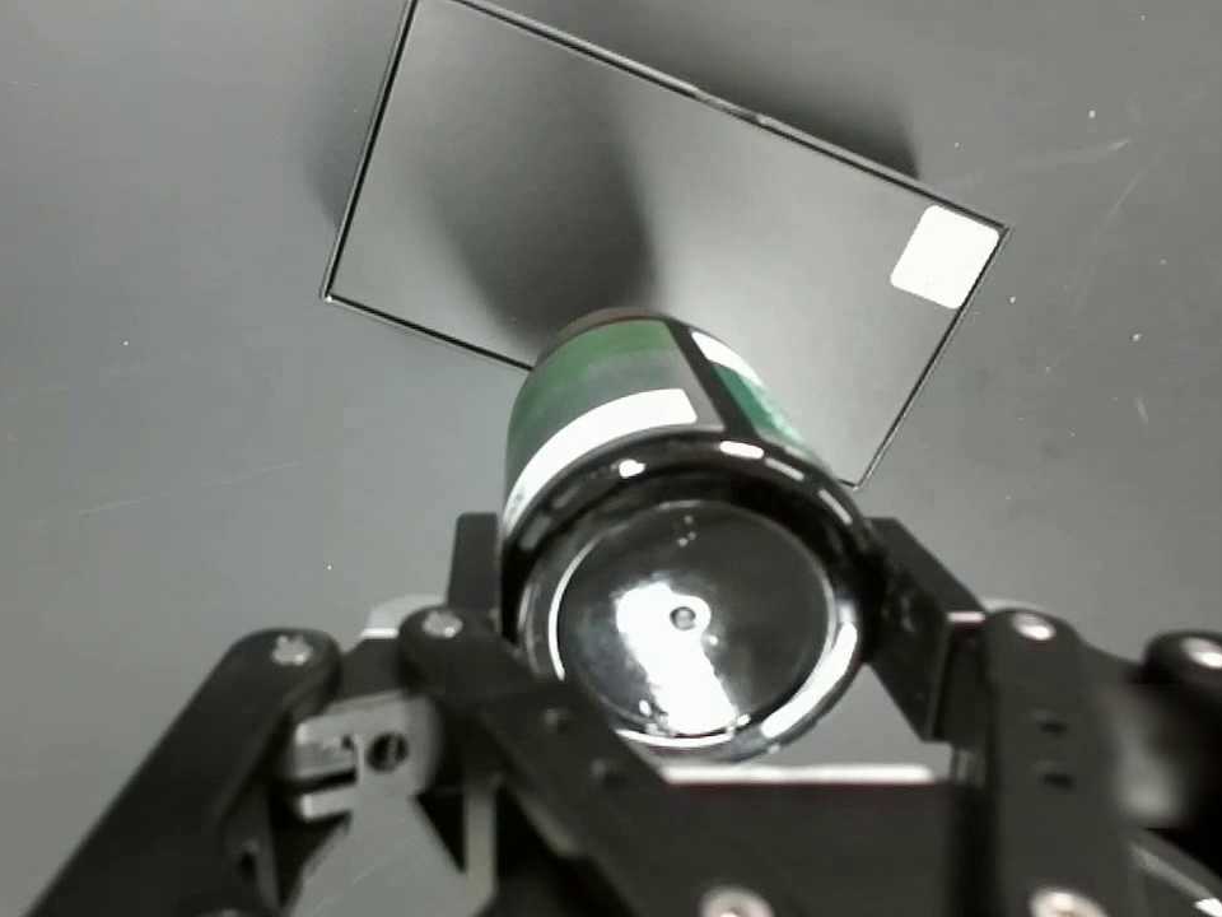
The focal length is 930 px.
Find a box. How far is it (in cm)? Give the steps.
Pixel: (761, 218)
Edges: (369, 136), (942, 344)
Span in pixels = √((942 − 369)² + (344 − 136)²) = 610 px
Physical span ≈ 19.9 cm
Depth = focal length × physical span ÷ span in pixels = 930 × 19.9 ÷ 610 = 30.3 cm
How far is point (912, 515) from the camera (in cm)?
42.2
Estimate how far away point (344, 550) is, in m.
0.429
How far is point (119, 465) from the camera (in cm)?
41.2
